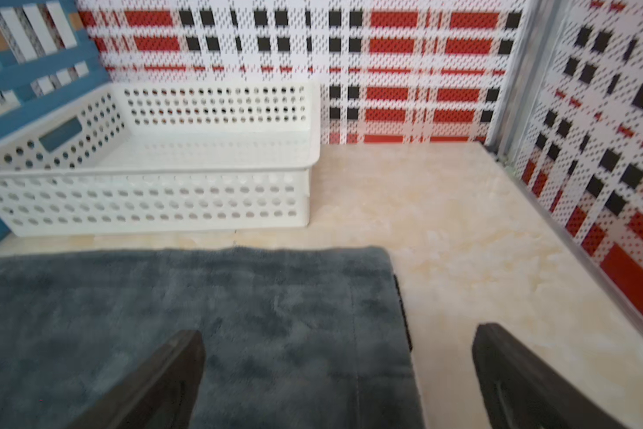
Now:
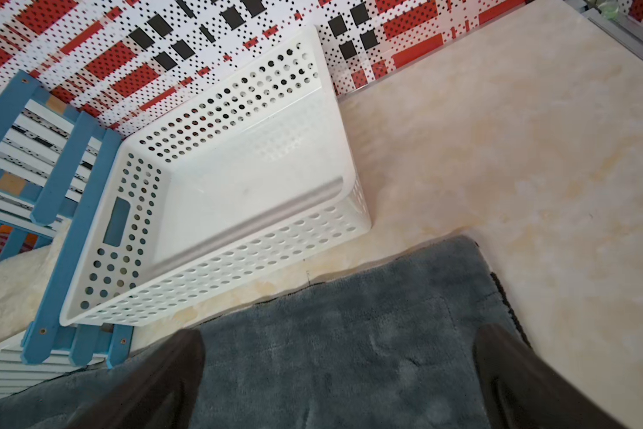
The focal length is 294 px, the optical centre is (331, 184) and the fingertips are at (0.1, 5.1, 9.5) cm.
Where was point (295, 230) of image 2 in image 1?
[245, 188]
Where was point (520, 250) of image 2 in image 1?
[419, 272]
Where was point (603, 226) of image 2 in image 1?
[479, 273]
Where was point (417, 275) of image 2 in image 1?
[334, 262]
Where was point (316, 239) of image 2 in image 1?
[258, 209]
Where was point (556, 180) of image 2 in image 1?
[455, 237]
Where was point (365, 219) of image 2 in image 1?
[306, 213]
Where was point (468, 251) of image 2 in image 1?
[381, 255]
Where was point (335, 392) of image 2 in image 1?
[221, 334]
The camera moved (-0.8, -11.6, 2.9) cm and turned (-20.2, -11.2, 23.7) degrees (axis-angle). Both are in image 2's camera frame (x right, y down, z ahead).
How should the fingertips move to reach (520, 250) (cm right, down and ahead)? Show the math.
Match in image 1: (419, 272)
Lens distortion: small
Corrected for the turn = (419, 272) rotated by (20.2, 11.2, -23.7) degrees = (492, 114)
Disparity in y = 114 − 250 = -136 px
Pixels from centre = 114 − 184 = -70 px
Depth = (focal length × move down − pixels from centre × move ahead) / disparity = (294 × (-11.6) − (-70) × 2.9) / (-136) = (-3410.4 − (-203)) / (-136) = -3207.4 / (-136) = 23.6 cm
Right of the camera ≈ 15.2 cm
Down from the camera ≈ 5.0 cm
Offset = (right, down, depth) − fingertips = (15.2, 5.0, 23.6) − (0.1, 5.1, 9.5) = (15.1, -0.1, 14.1) cm
Would closing now pinch that exact spot? no
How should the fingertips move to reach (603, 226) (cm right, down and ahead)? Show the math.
Match in image 1: (479, 273)
Lens distortion: small
Corrected for the turn = (479, 273) rotated by (20.2, 11.2, -23.7) degrees = (563, 86)
Disparity in y = 86 − 226 = -140 px
Pixels from centre = 86 − 184 = -98 px
Depth = (focal length × move down − pixels from centre × move ahead) / disparity = (294 × (-11.6) − (-98) × 2.9) / (-140) = (-3410.4 − (-284.2)) / (-140) = -3126.2 / (-140) = 22.3 cm
Right of the camera ≈ 20.7 cm
Down from the camera ≈ 3.0 cm
Offset = (right, down, depth) − fingertips = (20.7, 3.0, 22.3) − (0.1, 5.1, 9.5) = (20.6, -2.1, 12.8) cm
Would closing now pinch that exact spot? no
